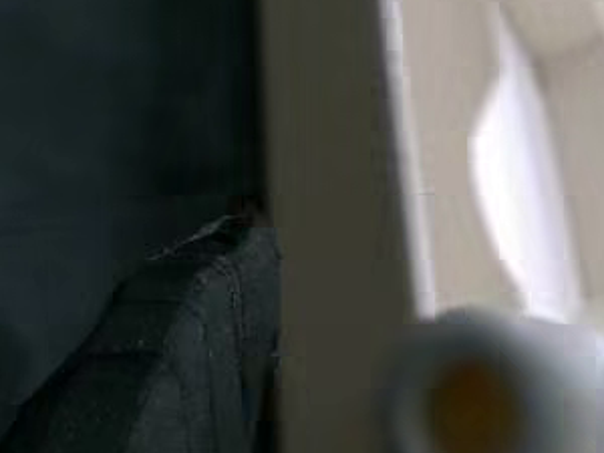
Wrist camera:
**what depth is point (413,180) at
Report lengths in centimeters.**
Approximately 14.2 cm.

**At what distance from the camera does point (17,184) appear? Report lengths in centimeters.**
Approximately 11.4 cm.

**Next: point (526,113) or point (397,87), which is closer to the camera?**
Point (397,87).

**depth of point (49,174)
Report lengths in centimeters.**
Approximately 11.8 cm.

